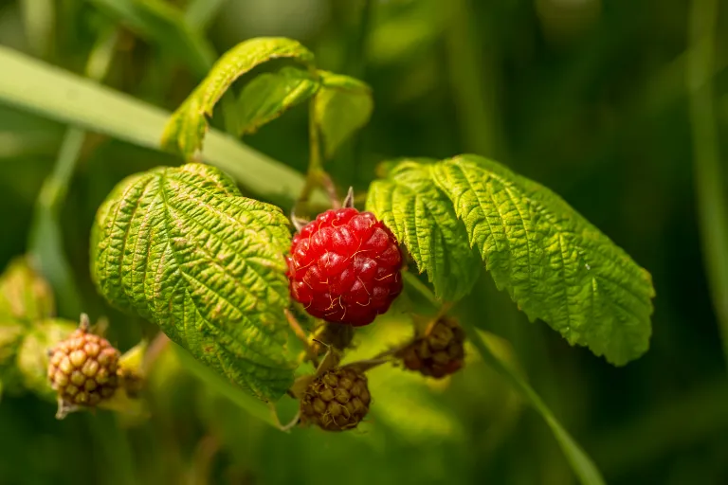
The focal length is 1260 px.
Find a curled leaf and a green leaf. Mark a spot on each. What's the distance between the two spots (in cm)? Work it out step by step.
Curled leaf: pixel (219, 82), depth ≈ 18.5 cm
Green leaf: pixel (201, 270), depth ≈ 16.6 cm
Offset in the image plane ≈ 2.7 cm
Depth offset = 18.5 − 16.6 = 1.9 cm
Straight-line distance = √(offset in the image plane² + depth offset²) = √(2.7² + 1.9²) = 3.3 cm
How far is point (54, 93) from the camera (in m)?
0.220
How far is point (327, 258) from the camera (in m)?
0.172
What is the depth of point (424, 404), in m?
0.249
